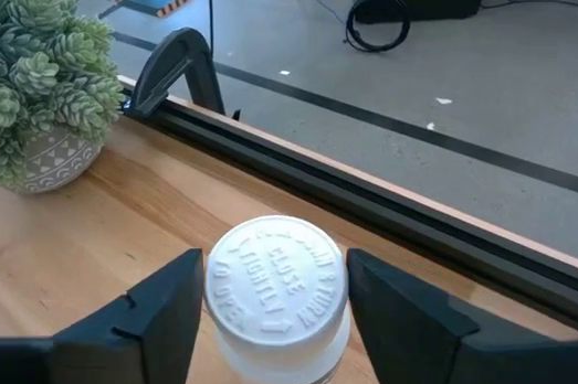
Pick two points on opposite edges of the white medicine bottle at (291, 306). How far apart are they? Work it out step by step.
Actual size ≈ 3.8 cm
Edge pixels: (207, 306), (346, 306)
Size in pixels = 346 - 207 = 139 px
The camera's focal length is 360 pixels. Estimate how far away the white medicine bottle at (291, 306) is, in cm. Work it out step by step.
Depth = focal length × actual size / size in pixels = 360 × 3.8 / 139 = 9.8 cm
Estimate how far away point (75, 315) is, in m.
0.210
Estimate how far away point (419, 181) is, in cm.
118.3
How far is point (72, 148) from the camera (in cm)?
24.8
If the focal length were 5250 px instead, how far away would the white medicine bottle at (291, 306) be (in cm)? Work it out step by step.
Depth = focal length × actual size / size in pixels = 5250 × 3.8 / 139 = 143.5 cm
